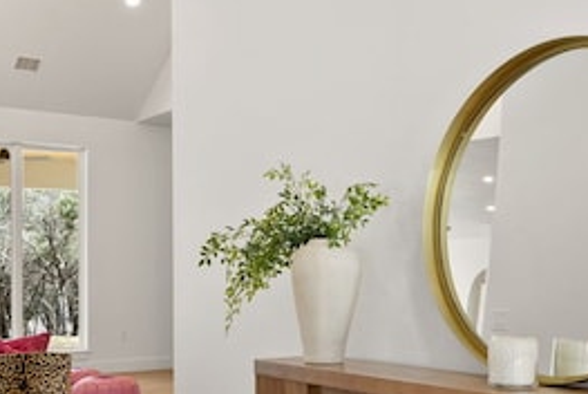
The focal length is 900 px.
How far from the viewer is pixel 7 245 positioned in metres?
9.37

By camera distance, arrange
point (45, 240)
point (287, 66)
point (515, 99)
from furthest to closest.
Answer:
point (45, 240), point (287, 66), point (515, 99)

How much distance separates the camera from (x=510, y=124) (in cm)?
256

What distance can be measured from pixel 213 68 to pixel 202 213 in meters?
0.64

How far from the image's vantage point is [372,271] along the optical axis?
308cm

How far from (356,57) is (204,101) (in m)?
1.06

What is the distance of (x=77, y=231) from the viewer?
9824 millimetres

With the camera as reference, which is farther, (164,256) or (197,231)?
(164,256)

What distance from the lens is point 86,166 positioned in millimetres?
9818

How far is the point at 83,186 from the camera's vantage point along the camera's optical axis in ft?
32.2

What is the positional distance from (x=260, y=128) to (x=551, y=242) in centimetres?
153

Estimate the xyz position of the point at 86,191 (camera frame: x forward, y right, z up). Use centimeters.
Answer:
(978, -227, 6)

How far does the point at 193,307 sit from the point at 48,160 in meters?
6.12

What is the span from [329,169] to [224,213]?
0.74m

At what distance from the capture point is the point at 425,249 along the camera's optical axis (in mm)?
2724

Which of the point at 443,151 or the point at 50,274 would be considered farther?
the point at 50,274

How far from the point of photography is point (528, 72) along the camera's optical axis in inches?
99.5

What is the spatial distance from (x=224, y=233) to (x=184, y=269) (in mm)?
389

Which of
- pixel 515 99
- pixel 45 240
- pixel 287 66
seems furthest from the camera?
pixel 45 240

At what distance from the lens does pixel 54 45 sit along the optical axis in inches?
344

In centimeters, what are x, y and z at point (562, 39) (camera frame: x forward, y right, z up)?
(240, 71, 41)

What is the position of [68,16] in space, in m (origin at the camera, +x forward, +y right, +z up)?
(8.53, -2.13, 1.69)

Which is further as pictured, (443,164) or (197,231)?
(197,231)
